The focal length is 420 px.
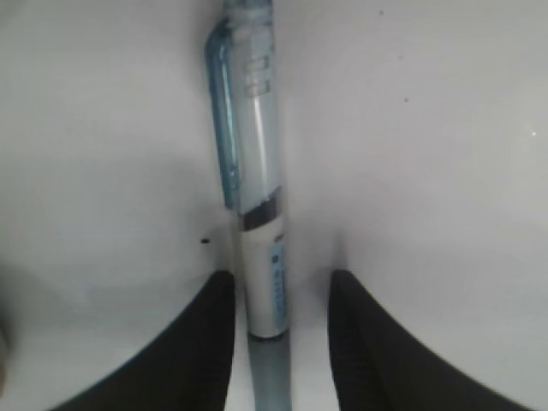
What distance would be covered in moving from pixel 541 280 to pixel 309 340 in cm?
6.9

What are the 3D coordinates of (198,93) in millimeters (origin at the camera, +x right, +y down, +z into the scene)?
(-18, -24, 101)

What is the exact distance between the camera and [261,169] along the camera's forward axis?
0.325 feet

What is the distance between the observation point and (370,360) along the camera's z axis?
0.253 ft

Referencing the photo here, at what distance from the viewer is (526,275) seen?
0.12 metres

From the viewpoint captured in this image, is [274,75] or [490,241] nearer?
[274,75]

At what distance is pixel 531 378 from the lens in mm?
134

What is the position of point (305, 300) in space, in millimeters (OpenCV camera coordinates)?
(9, 32, 122)

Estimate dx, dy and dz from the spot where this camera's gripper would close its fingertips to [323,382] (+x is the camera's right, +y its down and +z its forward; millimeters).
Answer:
(13, 27, 11)

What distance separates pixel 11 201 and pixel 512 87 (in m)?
0.13

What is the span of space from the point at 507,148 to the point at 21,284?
13.4 centimetres

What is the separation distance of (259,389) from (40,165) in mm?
84

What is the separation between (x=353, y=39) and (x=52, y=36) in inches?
2.70

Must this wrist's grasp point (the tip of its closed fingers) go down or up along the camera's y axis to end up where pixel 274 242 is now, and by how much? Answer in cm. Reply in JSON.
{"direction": "up", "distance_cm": 1.9}

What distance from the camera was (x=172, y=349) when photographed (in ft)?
0.26

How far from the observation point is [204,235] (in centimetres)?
11.4

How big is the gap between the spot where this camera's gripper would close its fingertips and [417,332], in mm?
42

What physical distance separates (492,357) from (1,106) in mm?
153

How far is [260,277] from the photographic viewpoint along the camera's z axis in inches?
4.27

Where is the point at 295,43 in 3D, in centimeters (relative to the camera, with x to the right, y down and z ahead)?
(0.5, -3.5, 9.9)

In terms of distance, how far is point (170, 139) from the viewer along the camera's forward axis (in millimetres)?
105

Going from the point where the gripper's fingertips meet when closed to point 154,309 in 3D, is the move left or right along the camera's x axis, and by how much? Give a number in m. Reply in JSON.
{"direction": "left", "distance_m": 0.036}

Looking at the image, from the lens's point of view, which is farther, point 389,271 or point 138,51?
point 389,271

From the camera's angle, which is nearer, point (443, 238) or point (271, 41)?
point (271, 41)

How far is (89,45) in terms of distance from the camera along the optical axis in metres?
0.10
